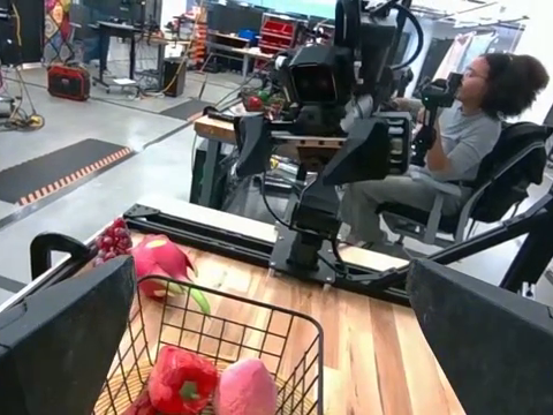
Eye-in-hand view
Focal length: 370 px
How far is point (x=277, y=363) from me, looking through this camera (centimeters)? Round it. 52 centimeters
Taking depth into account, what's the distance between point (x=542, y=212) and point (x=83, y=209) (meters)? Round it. 2.33 meters
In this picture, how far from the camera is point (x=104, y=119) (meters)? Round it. 3.88 meters
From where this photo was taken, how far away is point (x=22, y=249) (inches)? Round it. 71 inches
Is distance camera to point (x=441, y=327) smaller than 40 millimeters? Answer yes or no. no
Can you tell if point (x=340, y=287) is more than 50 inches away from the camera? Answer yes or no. no
